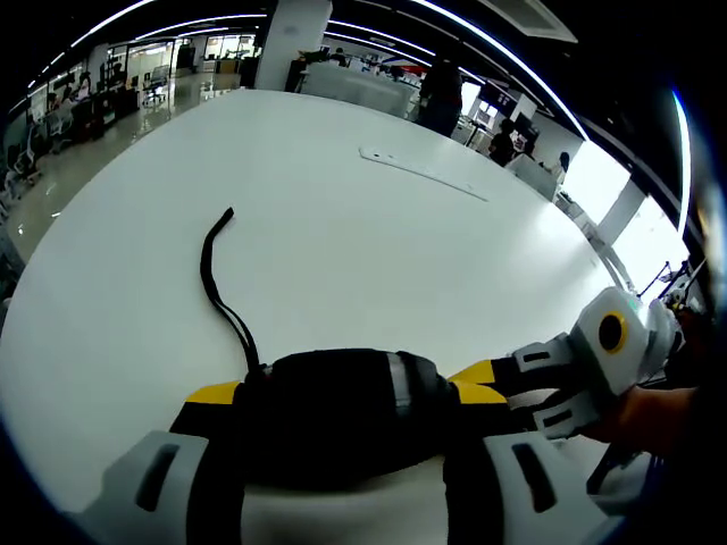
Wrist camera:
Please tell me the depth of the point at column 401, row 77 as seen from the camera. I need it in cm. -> approximately 390.9cm
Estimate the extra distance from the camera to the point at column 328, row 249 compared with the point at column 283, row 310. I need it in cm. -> approximately 5.1cm
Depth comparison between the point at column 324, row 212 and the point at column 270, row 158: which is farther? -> the point at column 270, row 158
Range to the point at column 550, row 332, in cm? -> approximately 24.5cm
